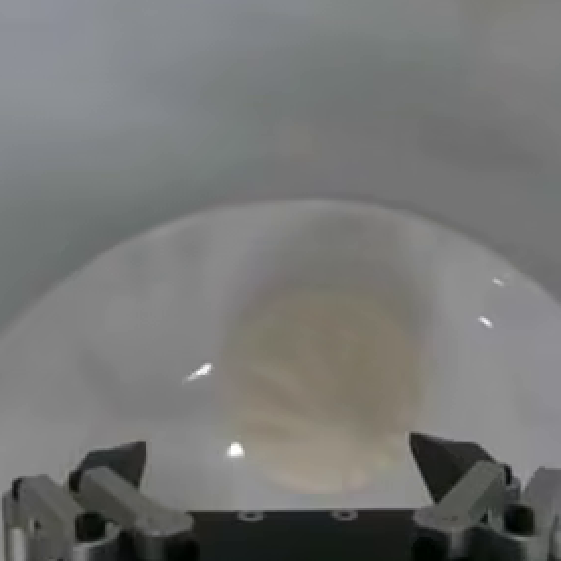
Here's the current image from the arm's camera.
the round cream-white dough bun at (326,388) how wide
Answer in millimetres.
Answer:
Approx. 81 millimetres.
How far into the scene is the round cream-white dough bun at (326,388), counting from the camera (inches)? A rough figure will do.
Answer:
Approx. 11 inches.
